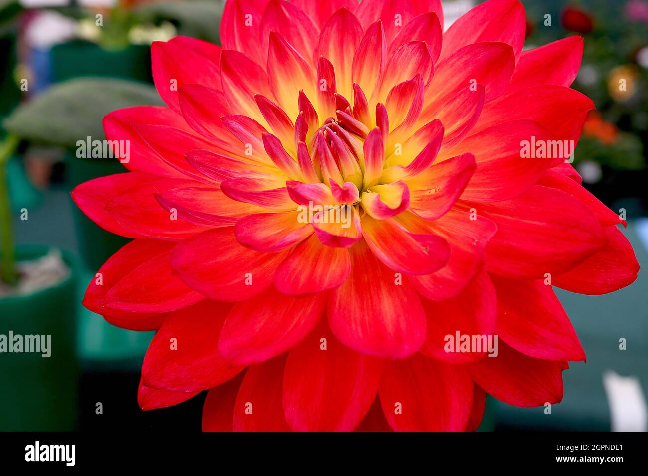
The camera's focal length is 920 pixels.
Tell me the width of the yellow and red gradient petal at <377, 309> in the real world. Measure in millimeters. Digits only.
Answer: 22
I'd like to know which is nearer the camera: the yellow and red gradient petal at <377, 309> or the blurred green leaf at <76, 110>.
Answer: yellow and red gradient petal
How wide should I open the fingers to get around the scarlet outer petal at <540, 233>? Measure in millimeters. Digits only.
Answer: 22
Next, the distance between the scarlet outer petal at <540, 233> and the yellow and red gradient petal at <377, 309>. Measure in millimeters. Digits only.
Answer: 43
